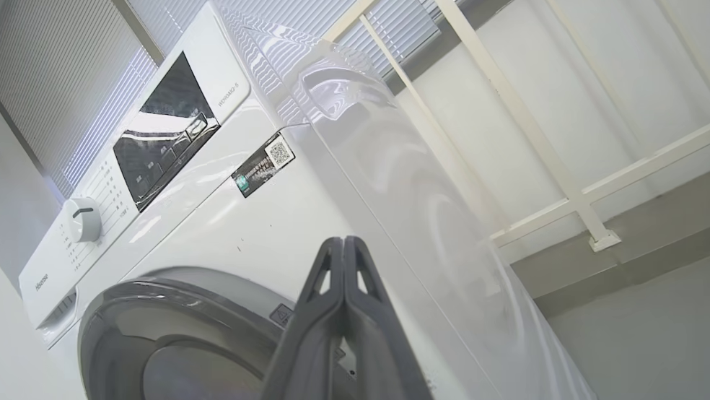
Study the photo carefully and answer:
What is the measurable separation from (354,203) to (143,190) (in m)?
0.240

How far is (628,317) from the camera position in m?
0.873

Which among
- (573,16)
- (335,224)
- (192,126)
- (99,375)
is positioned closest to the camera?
(335,224)

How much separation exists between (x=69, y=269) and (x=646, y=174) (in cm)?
124.3

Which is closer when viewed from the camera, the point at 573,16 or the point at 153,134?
the point at 153,134

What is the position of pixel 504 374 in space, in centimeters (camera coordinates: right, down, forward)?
(15.2, 17.6, 37.6)

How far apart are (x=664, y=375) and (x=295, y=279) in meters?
0.783

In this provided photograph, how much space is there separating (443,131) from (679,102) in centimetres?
57.0

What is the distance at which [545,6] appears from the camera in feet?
3.086

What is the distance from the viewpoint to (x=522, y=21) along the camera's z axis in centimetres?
96.5

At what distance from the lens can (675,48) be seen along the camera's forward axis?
2.849 feet

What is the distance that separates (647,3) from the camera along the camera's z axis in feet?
2.831

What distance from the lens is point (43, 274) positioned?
1.715 feet

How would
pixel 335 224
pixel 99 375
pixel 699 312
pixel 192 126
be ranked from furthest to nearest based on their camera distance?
pixel 699 312
pixel 99 375
pixel 192 126
pixel 335 224

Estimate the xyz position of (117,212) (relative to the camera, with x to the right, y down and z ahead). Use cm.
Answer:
(-27.7, 1.5, 40.7)

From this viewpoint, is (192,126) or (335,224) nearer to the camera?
(335,224)

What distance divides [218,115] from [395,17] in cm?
84.3

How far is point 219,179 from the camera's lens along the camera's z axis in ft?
1.083

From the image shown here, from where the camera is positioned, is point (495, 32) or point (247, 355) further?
point (495, 32)

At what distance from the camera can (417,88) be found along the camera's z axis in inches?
43.11

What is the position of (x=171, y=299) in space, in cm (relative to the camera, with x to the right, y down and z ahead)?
(-17.3, 9.4, 33.4)

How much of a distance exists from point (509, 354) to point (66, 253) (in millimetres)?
588

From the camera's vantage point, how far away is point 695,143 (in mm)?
893
